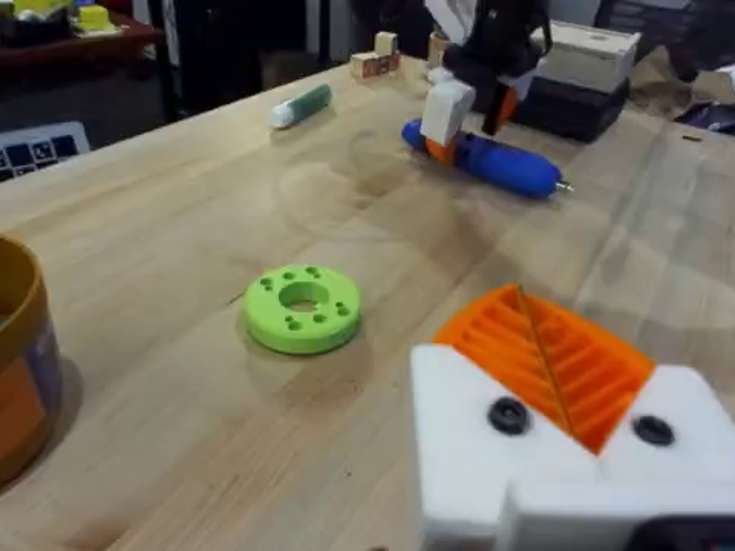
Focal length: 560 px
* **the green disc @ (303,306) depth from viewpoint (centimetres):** 43.8
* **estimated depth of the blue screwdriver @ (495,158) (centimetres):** 62.1
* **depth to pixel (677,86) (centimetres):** 125.3
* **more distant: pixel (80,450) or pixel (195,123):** pixel (195,123)
